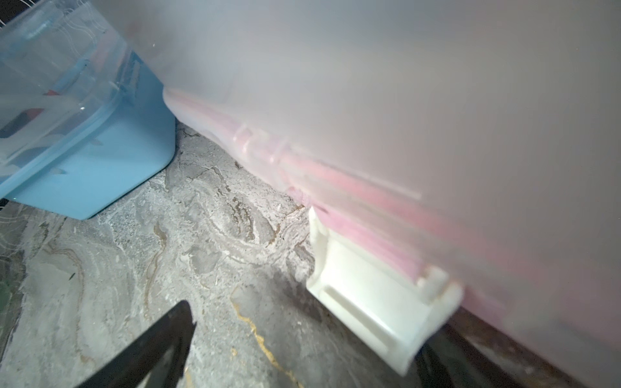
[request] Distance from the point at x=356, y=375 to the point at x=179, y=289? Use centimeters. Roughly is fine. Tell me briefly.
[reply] The distance of the point at x=179, y=289 from the point at x=356, y=375 is about 13 centimeters.
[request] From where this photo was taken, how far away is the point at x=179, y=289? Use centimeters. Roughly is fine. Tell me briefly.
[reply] The z-distance from the camera to the point at x=179, y=289 is 16 centimeters.
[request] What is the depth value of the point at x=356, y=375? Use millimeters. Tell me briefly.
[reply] The estimated depth of the point at x=356, y=375 from the camera is 98 millimeters.
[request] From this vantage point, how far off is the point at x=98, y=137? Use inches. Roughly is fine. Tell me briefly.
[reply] Looking through the camera, the point at x=98, y=137 is about 7 inches away.
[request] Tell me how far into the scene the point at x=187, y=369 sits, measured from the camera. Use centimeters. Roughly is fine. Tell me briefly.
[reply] The distance between the lens and the point at x=187, y=369 is 13 centimeters.
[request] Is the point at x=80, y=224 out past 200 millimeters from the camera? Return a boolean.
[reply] true
